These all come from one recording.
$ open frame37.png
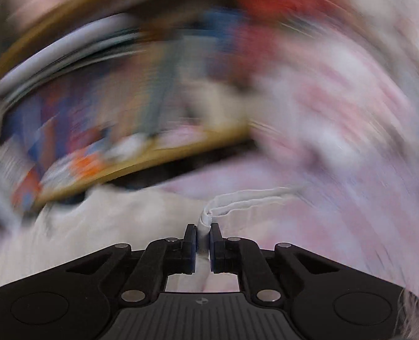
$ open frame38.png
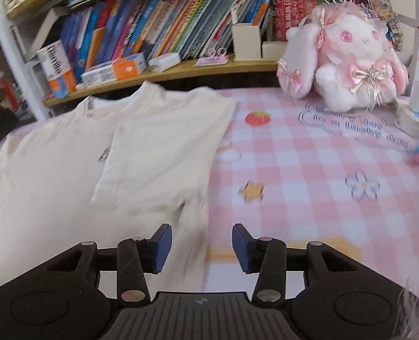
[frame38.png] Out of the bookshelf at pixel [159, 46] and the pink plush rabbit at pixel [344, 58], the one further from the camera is the bookshelf.
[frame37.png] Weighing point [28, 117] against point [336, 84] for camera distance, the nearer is point [336, 84].
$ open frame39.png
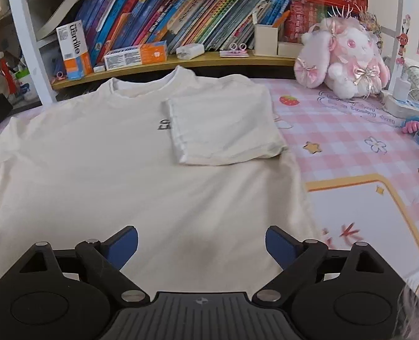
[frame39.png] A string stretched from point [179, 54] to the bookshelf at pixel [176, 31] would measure 7.0 centimetres.
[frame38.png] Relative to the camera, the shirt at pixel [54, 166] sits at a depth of 32.9 centimetres.
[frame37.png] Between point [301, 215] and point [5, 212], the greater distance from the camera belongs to point [5, 212].
